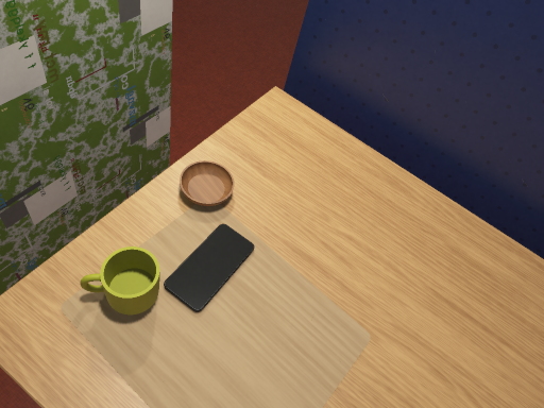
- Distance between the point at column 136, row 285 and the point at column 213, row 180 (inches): 9.2
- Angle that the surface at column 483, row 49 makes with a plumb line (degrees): 0
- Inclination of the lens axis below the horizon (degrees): 53
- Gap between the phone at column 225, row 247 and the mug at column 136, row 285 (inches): 0.3
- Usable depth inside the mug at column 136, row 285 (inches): 2.2
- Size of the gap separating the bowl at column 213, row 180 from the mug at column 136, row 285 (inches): 5.3
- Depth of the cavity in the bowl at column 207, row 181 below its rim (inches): 0.7
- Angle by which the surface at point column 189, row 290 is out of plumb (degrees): 90
